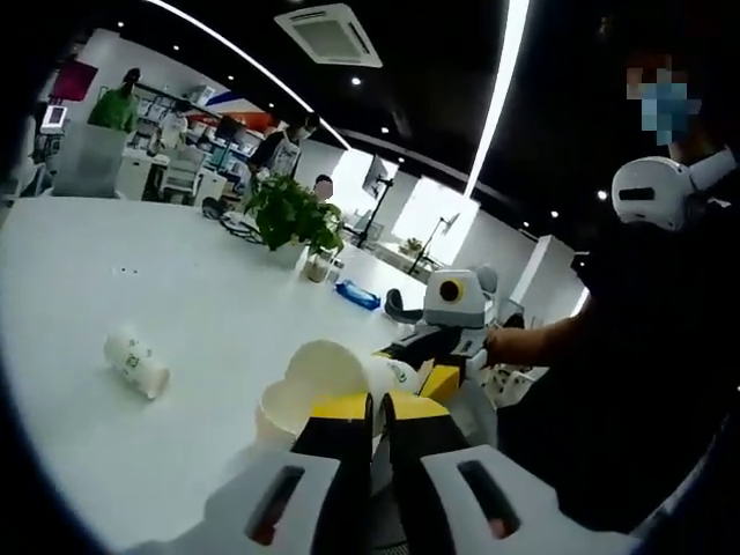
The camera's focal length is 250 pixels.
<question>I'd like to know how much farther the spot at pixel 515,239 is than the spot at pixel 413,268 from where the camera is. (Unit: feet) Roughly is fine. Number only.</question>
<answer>6</answer>
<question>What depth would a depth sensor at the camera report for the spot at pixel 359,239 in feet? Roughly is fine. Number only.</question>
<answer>8</answer>
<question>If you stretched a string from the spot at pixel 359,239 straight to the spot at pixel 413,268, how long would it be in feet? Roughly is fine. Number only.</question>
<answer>4</answer>
